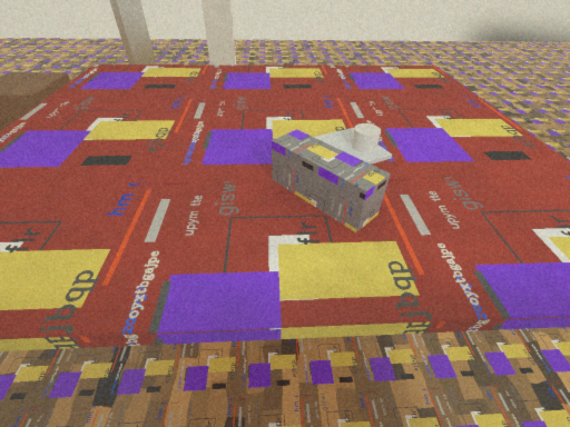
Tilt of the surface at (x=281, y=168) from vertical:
0 degrees
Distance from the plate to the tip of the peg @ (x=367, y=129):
3.6cm
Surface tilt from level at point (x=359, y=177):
0 degrees
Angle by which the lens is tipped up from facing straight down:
48 degrees
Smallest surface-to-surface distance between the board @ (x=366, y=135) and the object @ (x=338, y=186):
5.8cm
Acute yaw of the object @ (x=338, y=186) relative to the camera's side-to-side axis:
46 degrees
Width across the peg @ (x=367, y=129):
4.9cm
